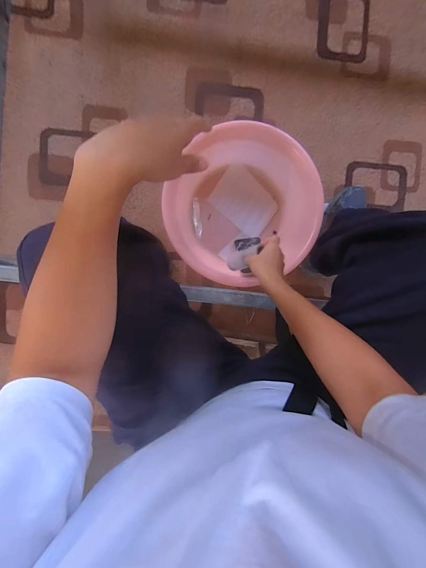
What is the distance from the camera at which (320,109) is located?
2.419ft

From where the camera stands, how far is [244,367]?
1.360 ft

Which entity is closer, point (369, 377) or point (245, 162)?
point (369, 377)

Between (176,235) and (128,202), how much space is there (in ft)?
0.654

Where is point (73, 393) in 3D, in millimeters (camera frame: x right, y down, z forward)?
(-116, 91, 229)

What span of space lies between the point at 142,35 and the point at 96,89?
0.585ft

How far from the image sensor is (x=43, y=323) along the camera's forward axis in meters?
0.232

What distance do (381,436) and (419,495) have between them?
0.077m

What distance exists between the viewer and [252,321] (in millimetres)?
773

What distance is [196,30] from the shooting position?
70.1cm

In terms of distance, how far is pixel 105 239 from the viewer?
0.749 feet

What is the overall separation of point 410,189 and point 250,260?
2.034 feet

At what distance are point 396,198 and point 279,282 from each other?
1.934ft

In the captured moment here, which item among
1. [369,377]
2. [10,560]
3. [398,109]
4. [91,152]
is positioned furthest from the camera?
[398,109]

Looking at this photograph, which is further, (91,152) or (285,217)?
(285,217)

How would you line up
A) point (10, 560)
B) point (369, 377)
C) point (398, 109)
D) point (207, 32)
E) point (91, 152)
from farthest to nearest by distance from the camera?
point (398, 109)
point (207, 32)
point (369, 377)
point (91, 152)
point (10, 560)

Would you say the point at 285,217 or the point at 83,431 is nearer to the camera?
the point at 83,431

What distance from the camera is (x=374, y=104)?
0.763 meters

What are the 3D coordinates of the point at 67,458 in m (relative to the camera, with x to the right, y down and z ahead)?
(-0.102, 0.122, 0.194)

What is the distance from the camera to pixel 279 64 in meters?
0.717

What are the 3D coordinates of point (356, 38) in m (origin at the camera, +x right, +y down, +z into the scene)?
(0.383, -0.657, 0.736)

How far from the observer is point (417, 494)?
0.160 meters

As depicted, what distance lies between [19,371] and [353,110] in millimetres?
931
